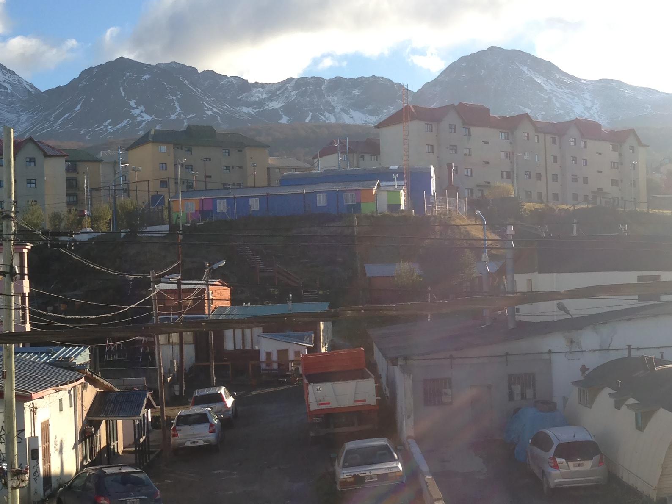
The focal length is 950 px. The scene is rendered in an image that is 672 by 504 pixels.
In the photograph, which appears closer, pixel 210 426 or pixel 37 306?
pixel 210 426

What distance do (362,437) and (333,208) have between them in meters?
49.5

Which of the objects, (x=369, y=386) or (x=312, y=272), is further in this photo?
(x=312, y=272)

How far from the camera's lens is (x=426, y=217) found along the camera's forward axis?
253ft

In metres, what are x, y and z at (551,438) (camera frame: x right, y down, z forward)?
(4.74, 4.45, 24.97)

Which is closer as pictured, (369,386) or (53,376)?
(53,376)

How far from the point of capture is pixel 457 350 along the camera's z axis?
31.8 metres

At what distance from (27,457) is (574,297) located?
16692 millimetres

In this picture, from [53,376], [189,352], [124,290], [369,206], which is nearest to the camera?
[53,376]

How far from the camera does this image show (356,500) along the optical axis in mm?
22903

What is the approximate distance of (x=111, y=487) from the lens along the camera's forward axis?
19.1 m

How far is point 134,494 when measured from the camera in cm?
1913

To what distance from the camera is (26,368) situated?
2521 centimetres

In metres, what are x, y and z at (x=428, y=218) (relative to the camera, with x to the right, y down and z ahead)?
(6.17, -2.44, 76.93)

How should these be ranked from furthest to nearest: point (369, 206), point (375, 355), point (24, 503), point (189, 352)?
point (369, 206)
point (189, 352)
point (375, 355)
point (24, 503)

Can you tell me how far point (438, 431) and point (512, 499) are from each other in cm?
767

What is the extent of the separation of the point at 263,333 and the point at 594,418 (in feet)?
84.1

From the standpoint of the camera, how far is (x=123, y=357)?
174ft

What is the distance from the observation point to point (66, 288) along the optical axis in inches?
2628

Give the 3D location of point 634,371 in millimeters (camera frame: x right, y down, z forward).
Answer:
(7297, 3165, 28290)

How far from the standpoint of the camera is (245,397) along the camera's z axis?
43.2 meters

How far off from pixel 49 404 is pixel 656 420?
44.8ft

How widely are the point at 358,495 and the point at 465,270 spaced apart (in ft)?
145
